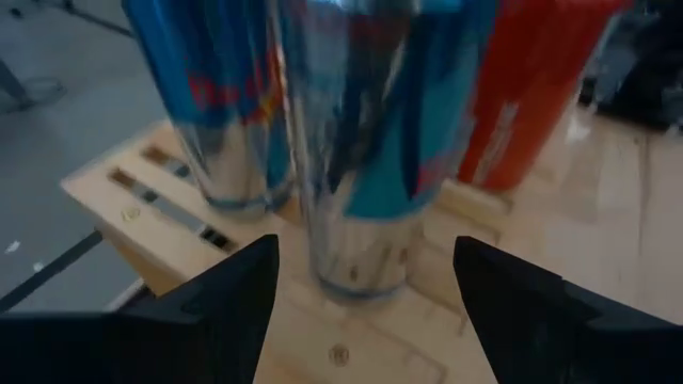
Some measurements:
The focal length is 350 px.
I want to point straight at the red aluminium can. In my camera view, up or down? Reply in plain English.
In my own camera frame, to point at the red aluminium can I have to go up.
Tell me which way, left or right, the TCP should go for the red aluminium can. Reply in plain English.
To bring the tool in line with the red aluminium can, nudge it right.
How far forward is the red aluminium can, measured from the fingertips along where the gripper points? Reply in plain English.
Along where the gripper points, the separation between its tips and the red aluminium can is 4.8 cm.
